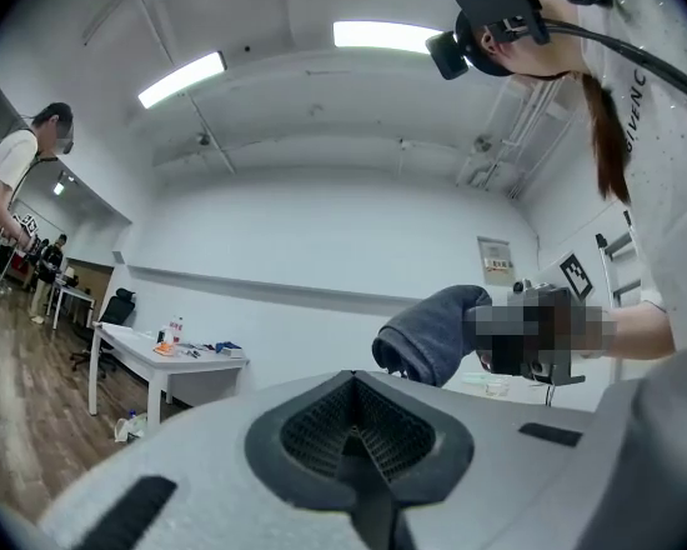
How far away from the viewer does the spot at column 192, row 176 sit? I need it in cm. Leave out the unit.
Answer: 257.0
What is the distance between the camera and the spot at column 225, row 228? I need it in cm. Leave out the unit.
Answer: 208.6
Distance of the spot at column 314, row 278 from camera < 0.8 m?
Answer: no
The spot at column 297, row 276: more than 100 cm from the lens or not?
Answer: yes
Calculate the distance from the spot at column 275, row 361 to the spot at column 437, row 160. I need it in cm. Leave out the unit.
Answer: 287.0
